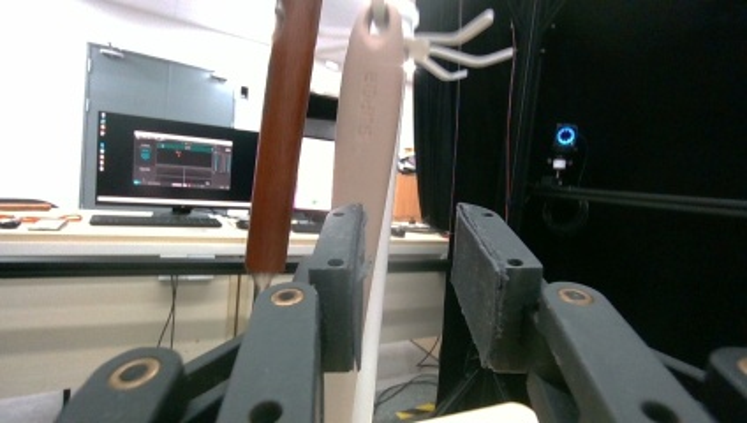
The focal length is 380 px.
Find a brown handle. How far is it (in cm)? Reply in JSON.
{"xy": [281, 133], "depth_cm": 15.1}
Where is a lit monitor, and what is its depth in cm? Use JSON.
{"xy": [182, 163], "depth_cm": 156.5}
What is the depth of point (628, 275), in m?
1.174
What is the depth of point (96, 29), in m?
3.483
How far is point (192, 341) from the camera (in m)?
1.334
